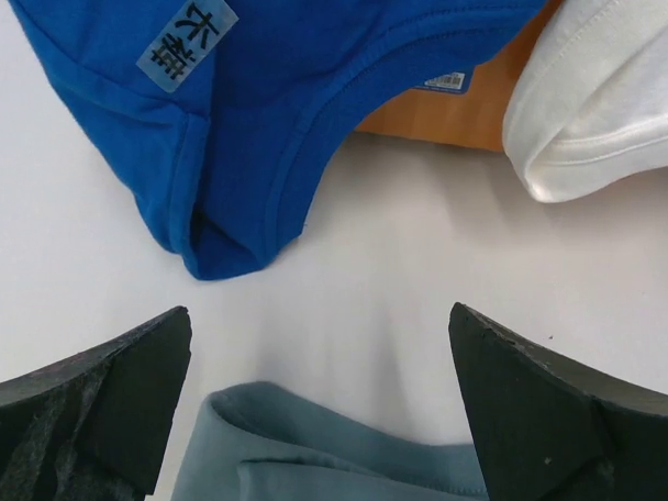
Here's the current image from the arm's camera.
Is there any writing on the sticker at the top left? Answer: Yes, the sticker has Chinese characters on it.
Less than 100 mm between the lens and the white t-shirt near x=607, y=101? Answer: No.
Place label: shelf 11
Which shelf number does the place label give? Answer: Shelf 11
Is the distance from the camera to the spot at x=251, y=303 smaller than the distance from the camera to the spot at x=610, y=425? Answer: No.
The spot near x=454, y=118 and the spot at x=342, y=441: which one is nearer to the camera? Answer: spot at x=342, y=441
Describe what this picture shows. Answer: Pieces of folded fabric in bright blue, white and grey-blue lie on a pale surface near an orange-brown object, with two dark gripper fingers reaching in from the bottom.
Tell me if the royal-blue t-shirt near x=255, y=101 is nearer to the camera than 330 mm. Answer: Yes.
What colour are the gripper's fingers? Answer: The gripper's fingers are black.
